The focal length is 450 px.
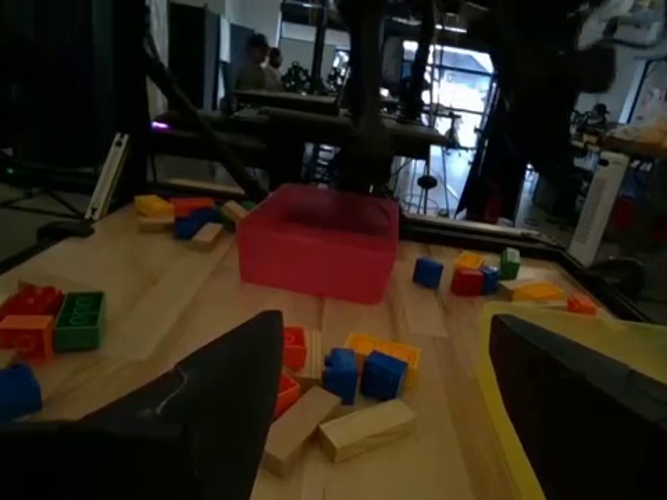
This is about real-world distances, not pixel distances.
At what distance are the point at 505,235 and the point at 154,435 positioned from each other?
33.20 inches

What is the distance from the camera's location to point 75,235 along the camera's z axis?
0.589 m

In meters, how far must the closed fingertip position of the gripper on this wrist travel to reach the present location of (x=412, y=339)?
0.368

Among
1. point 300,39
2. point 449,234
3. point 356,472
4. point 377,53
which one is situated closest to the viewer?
point 356,472

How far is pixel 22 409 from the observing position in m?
0.302

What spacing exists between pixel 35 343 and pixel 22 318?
2.5cm

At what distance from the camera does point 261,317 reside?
102 millimetres

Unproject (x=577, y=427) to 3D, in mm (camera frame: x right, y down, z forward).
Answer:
(40, 29, 72)

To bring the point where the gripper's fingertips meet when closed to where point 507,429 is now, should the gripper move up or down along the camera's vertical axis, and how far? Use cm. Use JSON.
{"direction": "down", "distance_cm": 12.0}

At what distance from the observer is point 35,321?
360mm

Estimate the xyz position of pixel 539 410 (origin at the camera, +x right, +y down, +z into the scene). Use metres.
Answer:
(0.039, 0.030, 0.083)

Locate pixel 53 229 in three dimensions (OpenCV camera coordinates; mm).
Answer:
(-358, -26, 590)

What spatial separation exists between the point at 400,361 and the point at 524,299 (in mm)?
282

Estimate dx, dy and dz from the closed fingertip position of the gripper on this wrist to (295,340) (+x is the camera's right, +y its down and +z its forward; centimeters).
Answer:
(-4.5, 5.4, 25.8)

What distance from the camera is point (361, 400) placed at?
36.1cm

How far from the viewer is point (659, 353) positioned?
16.41 inches

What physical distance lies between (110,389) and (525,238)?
0.728 metres

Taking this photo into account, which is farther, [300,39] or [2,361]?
[300,39]

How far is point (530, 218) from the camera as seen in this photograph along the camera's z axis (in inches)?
169.27

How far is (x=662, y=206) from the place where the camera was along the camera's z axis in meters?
2.784

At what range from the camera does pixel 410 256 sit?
2.269ft

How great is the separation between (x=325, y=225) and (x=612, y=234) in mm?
3056

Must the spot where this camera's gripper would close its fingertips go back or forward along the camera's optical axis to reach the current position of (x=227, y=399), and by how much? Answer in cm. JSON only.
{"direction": "back", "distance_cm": 3.6}

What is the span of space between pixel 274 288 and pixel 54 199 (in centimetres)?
45.5

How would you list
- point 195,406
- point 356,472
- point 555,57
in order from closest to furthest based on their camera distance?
point 195,406
point 356,472
point 555,57

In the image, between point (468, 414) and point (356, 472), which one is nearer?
point (356, 472)
